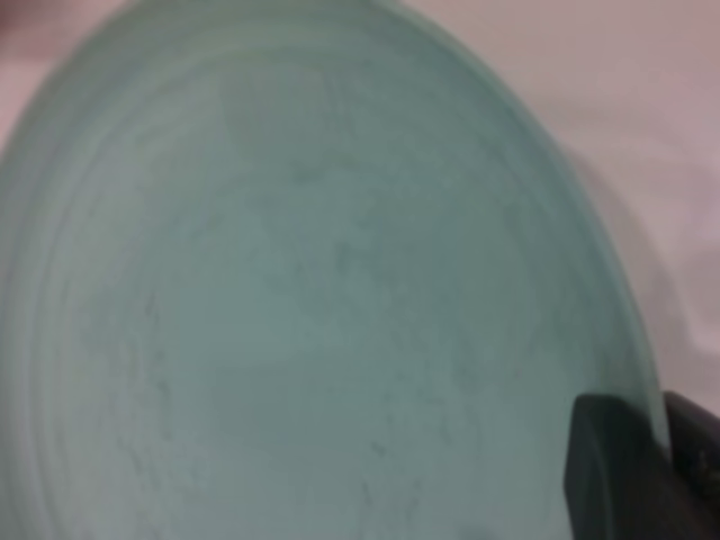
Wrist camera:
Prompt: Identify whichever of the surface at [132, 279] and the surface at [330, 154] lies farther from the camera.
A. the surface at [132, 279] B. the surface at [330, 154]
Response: A. the surface at [132, 279]

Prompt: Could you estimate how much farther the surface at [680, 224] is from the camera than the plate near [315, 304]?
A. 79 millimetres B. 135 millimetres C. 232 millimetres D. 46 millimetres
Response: D. 46 millimetres

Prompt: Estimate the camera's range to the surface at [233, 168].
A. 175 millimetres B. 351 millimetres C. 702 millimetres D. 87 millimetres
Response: A. 175 millimetres

